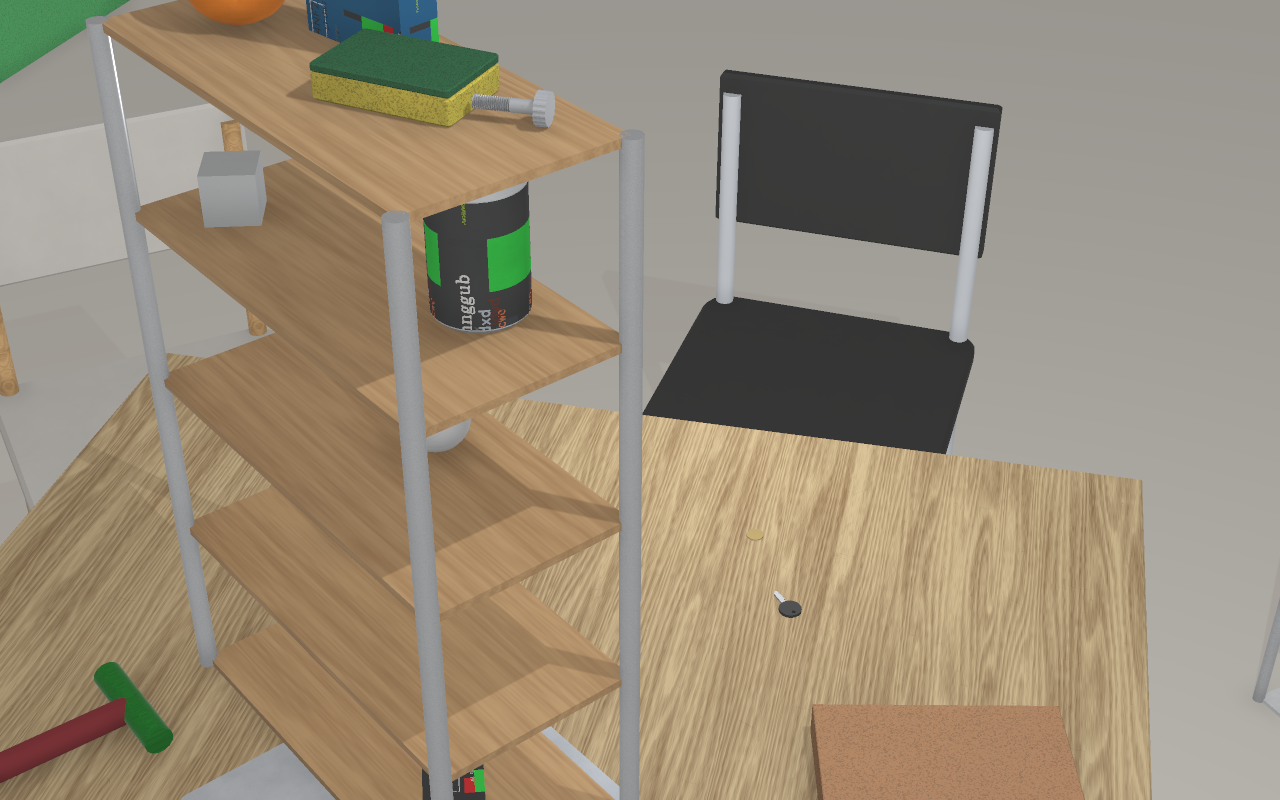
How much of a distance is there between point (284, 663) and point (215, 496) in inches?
11.72

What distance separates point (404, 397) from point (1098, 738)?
799 mm

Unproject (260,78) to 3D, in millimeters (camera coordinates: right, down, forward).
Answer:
(-264, -224, 1207)

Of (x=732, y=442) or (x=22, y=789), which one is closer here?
(x=22, y=789)

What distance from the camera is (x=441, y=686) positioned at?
124.0 cm

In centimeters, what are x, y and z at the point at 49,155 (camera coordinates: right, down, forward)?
(-82.7, -34.2, 242.7)

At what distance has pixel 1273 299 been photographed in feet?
12.286

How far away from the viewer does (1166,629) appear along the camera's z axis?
112.03 inches

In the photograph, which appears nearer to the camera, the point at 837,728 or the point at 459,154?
the point at 459,154

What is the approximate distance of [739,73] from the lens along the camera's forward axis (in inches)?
102.64

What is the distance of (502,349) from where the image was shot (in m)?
1.211

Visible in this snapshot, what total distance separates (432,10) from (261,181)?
0.237m

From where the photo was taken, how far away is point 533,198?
4120 mm

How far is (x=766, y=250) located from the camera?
3.913 meters

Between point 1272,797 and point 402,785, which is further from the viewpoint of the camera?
point 1272,797

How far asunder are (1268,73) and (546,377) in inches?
161.88

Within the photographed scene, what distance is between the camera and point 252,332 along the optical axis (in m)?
2.713

